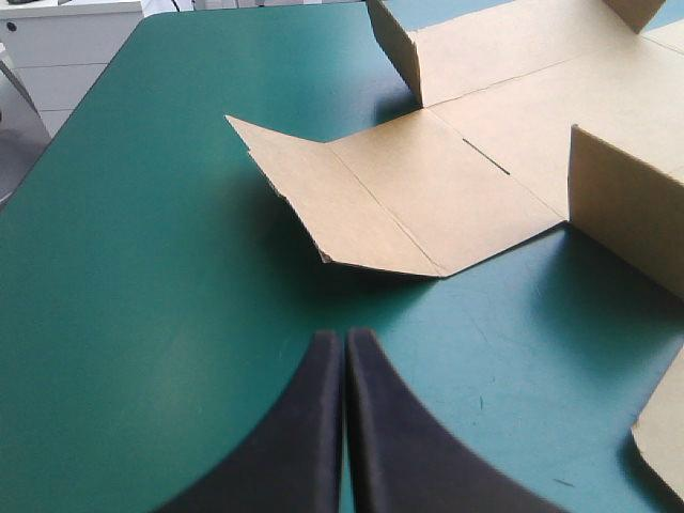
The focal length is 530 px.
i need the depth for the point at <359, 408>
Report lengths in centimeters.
Looks like 9 cm.
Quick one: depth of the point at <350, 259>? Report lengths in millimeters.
Maybe 295 mm.
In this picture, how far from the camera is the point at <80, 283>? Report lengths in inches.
I'd estimate 14 in.
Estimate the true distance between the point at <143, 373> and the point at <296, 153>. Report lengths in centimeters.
It comes to 19 cm.
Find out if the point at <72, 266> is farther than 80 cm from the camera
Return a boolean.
false
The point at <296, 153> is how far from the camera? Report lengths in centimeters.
Looks like 40 cm.
